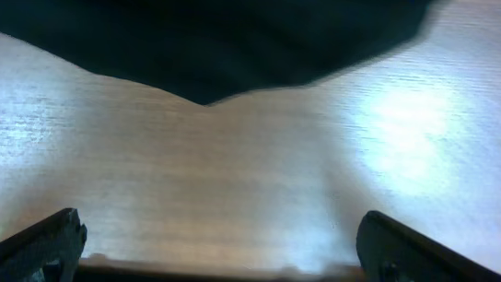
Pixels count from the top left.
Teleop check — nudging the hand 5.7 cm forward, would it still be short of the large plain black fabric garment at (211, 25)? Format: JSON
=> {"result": true}
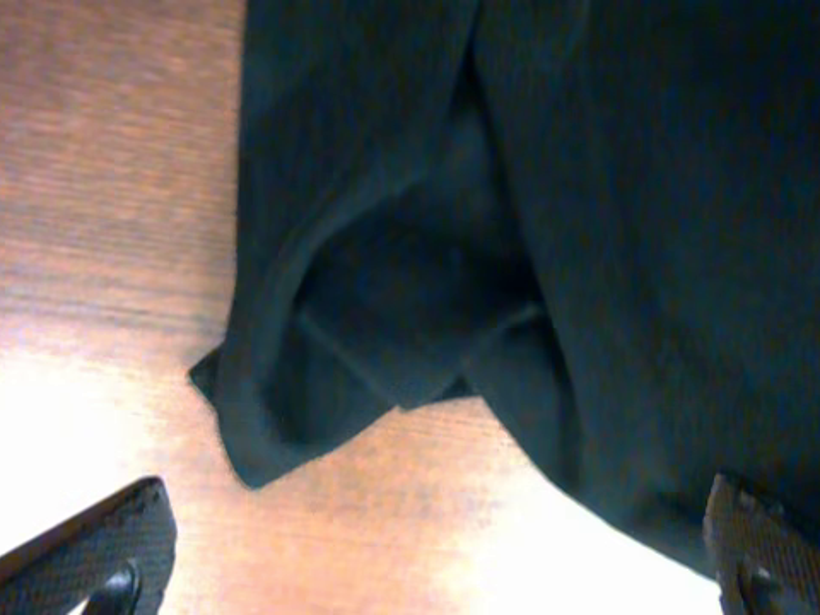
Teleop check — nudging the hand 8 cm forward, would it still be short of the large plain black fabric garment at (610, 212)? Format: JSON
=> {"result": true}
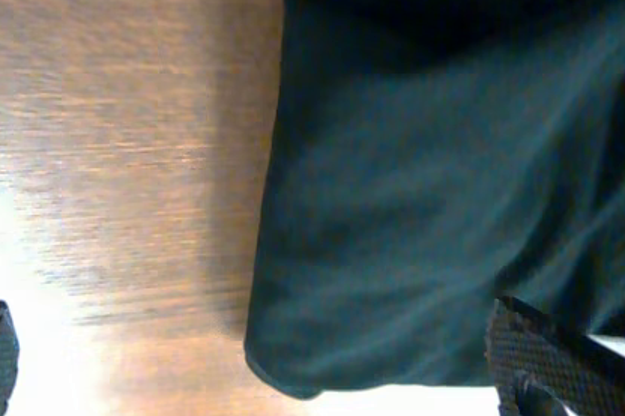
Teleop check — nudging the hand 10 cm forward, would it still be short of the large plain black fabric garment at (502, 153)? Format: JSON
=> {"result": false}
